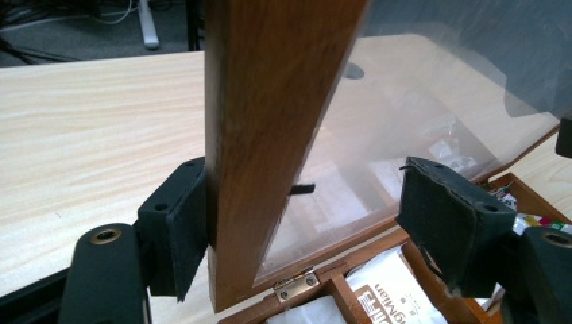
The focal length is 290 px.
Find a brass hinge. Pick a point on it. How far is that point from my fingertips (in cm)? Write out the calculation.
Where the fingertips would meet: at (310, 181), depth ~ 11.4 cm
Brass hinge: at (294, 285), depth ~ 15.3 cm
Forward = object depth - fingertip depth = 15.3 - 11.4 = 3.9 cm
Right of the fingertips ~ -0.5 cm
Down from the fingertips ~ 5.7 cm
Total distance = sqrt(forward**2 + right**2 + down**2) = sqrt(3.9**2 + (-0.5)**2 + 5.7**2) = 6.9 cm
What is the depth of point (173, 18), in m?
1.753
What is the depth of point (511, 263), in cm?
6.2
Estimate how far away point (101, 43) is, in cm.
143.4
